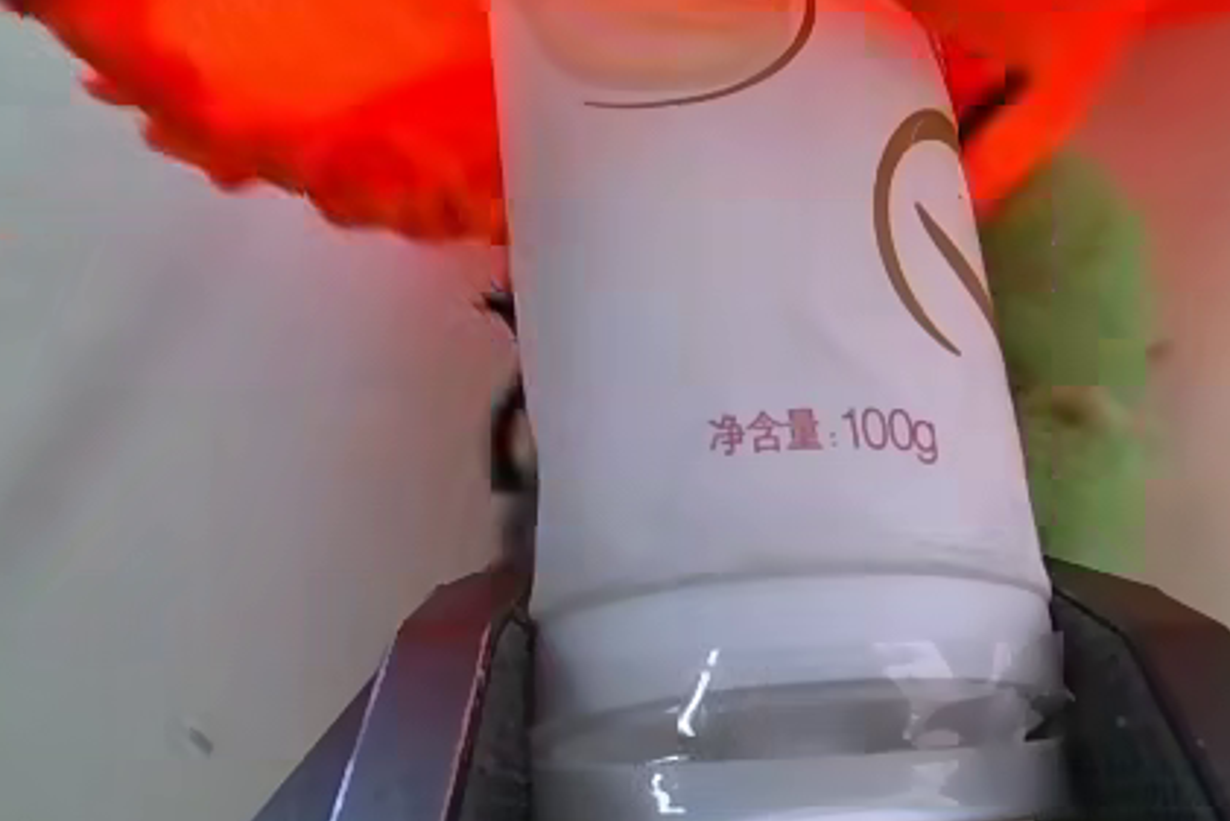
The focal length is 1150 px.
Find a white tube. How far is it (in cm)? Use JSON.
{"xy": [755, 410], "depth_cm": 8.1}
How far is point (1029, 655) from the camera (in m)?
0.079
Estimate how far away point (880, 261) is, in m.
0.086
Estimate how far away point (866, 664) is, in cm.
7.3
